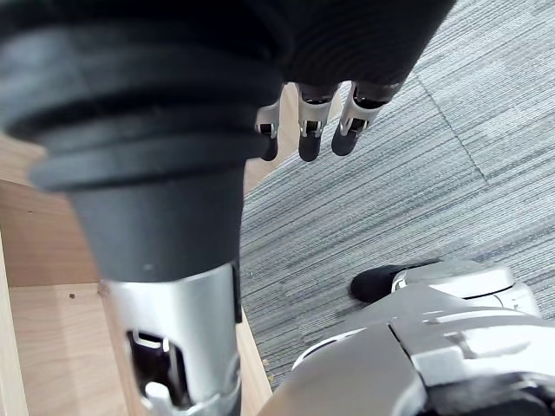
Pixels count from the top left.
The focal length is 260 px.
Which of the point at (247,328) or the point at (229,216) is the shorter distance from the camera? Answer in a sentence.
In this photo, of the point at (247,328) and the point at (229,216), the one closer to the camera is the point at (229,216).
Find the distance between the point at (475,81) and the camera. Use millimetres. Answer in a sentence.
From the viewpoint of this photo, the point at (475,81) is 561mm away.
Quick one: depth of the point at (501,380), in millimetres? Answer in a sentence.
From where the picture was taken, the point at (501,380) is about 72mm away.
